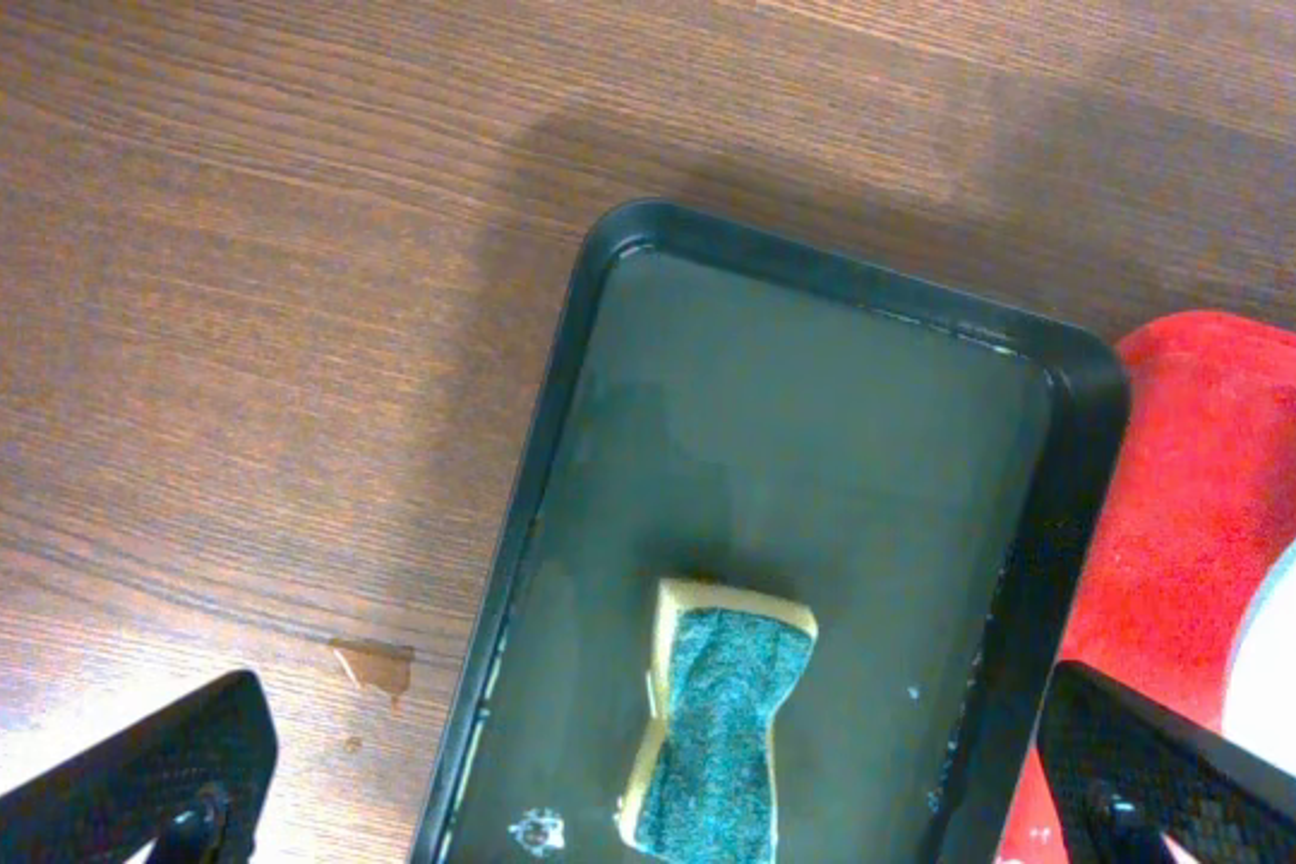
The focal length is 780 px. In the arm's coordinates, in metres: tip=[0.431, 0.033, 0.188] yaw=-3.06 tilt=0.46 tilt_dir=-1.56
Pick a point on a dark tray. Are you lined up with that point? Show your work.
Dark tray: pixel (829, 433)
Where the gripper would land: (642, 524)
Error right in the picture ~ 0.069 m
Error up in the picture ~ 0.034 m
Picture right, in the arm's axes = (cos(yaw), sin(yaw)) = (cos(-3.06), sin(-3.06)) = (-0.997, -0.082)
Picture up, in the arm's axes = (-sin(yaw), cos(yaw)) = (0.082, -0.997)
Move = error right * picture right + error up * picture up = 0.069 * (-0.997, -0.082) + 0.034 * (0.082, -0.997) = (-0.066, -0.040) m
Goal = tip + move = (0.431, 0.033) + (-0.066, -0.040) = (0.365, -0.007) m
Distance to move = sqrt((-0.066)**2 + (-0.040)**2) = 0.077 m
Lined up (within 0.02 m)? 0.077 >= 0.02, so no
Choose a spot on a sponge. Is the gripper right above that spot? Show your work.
Sponge: pixel (738, 634)
Where the gripper would land: (642, 524)
Error right in the picture ~ 0.032 m
Error up in the picture ~ -0.035 m
Picture right, in the arm's axes = (cos(yaw), sin(yaw)) = (cos(-3.06), sin(-3.06)) = (-0.997, -0.082)
Picture up, in the arm's axes = (-sin(yaw), cos(yaw)) = (0.082, -0.997)
Move = error right * picture right + error up * picture up = 0.032 * (-0.997, -0.082) + (-0.035) * (0.082, -0.997) = (-0.035, 0.032) m
Goal = tip + move = (0.431, 0.033) + (-0.035, 0.032) = (0.396, 0.065) m
Distance to move = sqrt((-0.035)**2 + 0.032**2) = 0.047 m
Lined up (within 0.02 m)? 0.047 >= 0.02, so no
